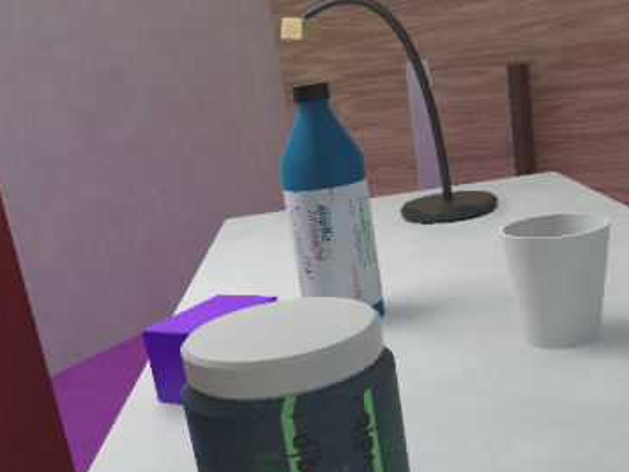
(1) closest to cam between the cup at (557,276) and the bottle at (329,204)?
Solution: The cup.
(2) Tell me: the spot at pixel (280,216) or the spot at pixel (414,239), which is nearer the camera?
Solution: The spot at pixel (414,239).
(3) Determine whether the jar at (303,465) or the spot at pixel (272,225) is closer to the camera.
Solution: The jar at (303,465).
(4) the depth at the spot at pixel (317,280)?
Solution: About 69.9 cm.
(5) Need depth of the spot at pixel (211,326) from the camera.
Solution: About 35.1 cm.
(6) What depth does the camera see the spot at pixel (237,329) at?
Solution: About 34.0 cm.
